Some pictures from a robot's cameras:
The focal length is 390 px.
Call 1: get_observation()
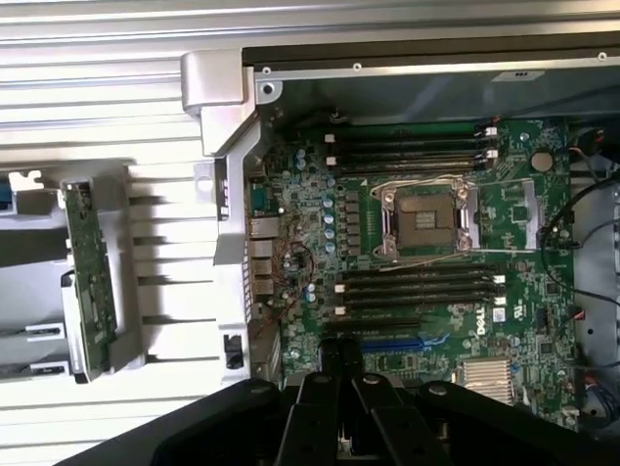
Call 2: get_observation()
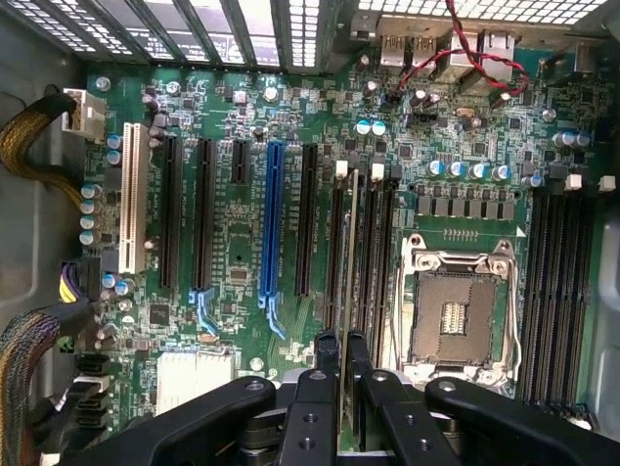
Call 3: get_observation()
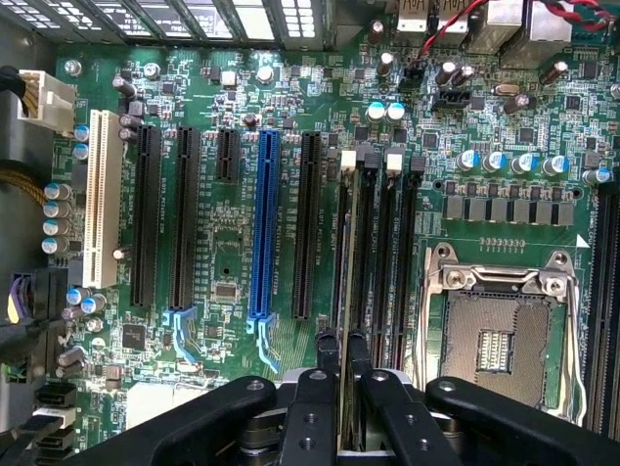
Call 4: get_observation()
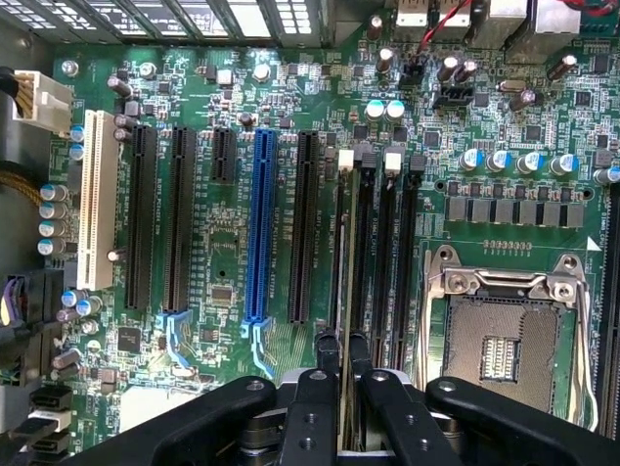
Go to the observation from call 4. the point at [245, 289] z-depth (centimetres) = 18.8
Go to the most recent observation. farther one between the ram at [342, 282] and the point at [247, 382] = ram at [342, 282]
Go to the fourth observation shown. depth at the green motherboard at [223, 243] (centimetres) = 19.1
